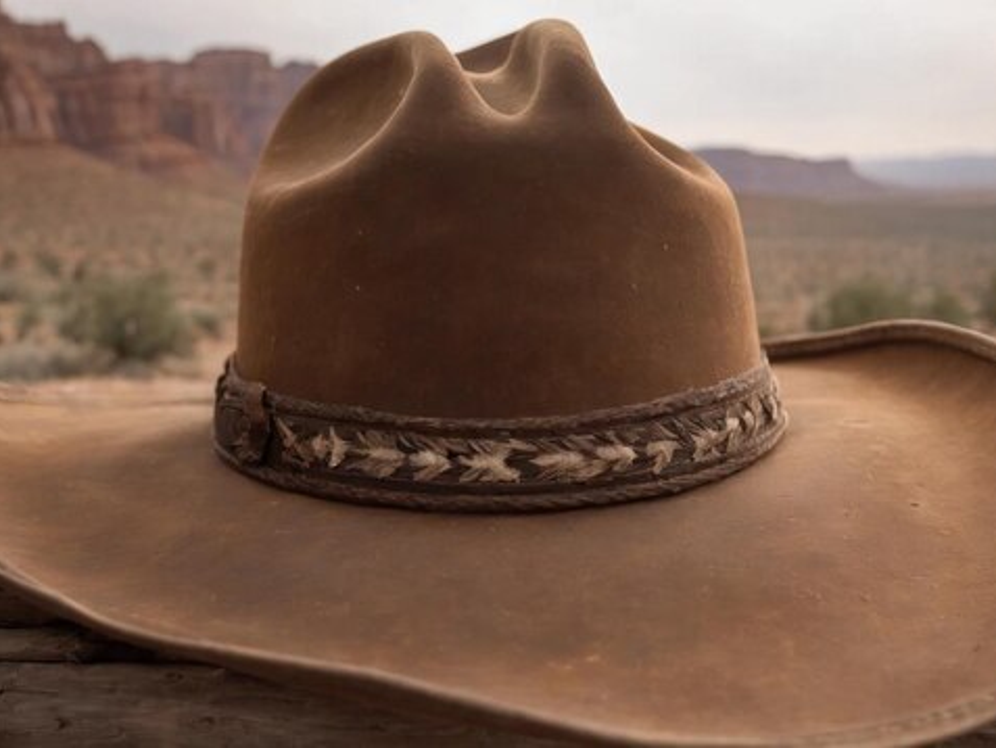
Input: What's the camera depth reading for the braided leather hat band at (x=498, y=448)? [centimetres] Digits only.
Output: 41.8
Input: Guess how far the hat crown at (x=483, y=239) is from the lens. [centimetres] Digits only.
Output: 42.0
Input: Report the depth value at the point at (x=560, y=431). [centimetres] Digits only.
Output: 41.8
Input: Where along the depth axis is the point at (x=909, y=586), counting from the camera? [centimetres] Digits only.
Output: 40.9
